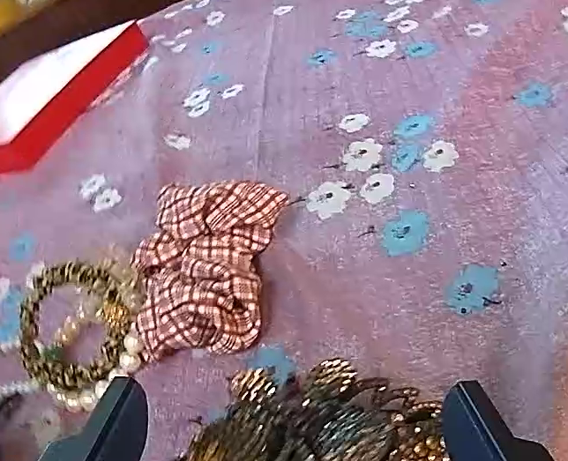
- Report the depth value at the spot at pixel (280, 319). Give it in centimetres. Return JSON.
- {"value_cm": 22.5}
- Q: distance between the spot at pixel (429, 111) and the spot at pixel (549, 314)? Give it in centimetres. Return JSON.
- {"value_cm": 15.6}
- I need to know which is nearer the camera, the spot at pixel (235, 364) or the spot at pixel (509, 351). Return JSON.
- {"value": "spot at pixel (509, 351)"}
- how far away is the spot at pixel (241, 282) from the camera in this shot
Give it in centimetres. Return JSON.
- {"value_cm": 21.4}
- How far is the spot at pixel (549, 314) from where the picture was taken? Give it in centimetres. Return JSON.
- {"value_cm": 17.5}
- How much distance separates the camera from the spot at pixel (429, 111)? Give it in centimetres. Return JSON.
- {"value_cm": 29.5}
